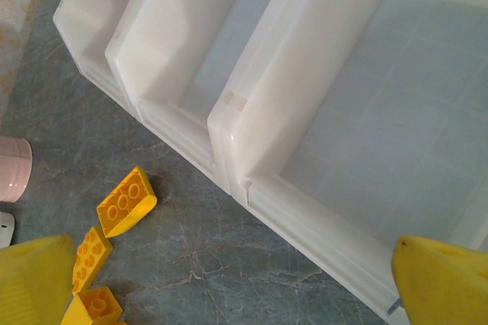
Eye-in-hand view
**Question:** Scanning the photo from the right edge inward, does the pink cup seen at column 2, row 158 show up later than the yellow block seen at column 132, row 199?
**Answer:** Yes.

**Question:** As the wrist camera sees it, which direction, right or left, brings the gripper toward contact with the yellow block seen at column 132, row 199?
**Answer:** Left.

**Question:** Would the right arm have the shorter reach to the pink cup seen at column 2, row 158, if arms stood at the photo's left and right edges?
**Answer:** No.

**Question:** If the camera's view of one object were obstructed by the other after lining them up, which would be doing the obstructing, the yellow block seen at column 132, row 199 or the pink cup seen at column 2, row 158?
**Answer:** The yellow block.

